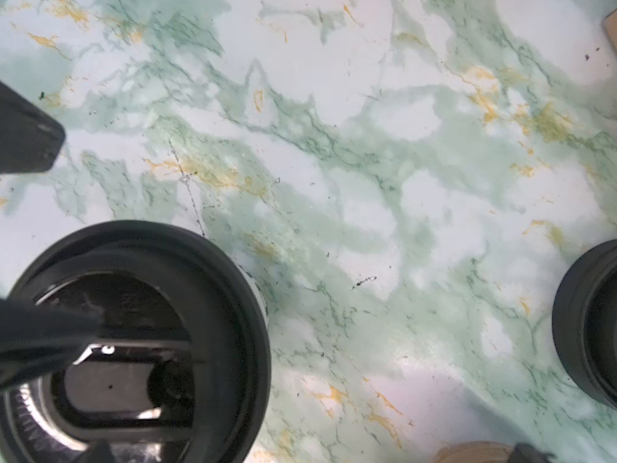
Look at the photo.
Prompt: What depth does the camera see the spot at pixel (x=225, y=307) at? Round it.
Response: It's about 5 in away.

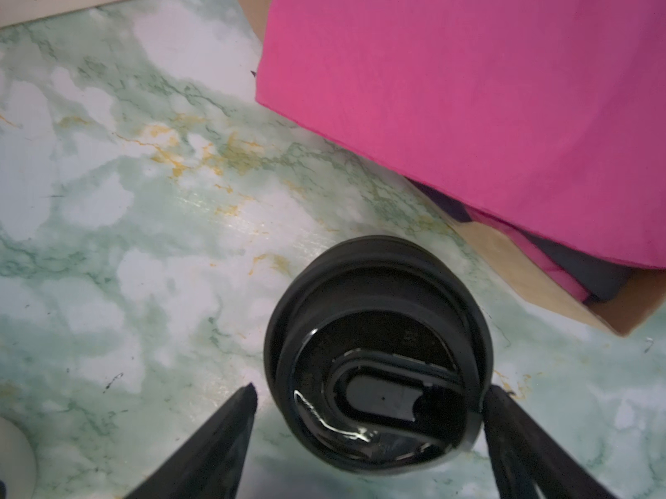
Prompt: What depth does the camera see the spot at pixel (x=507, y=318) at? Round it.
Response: It's about 6 in away.

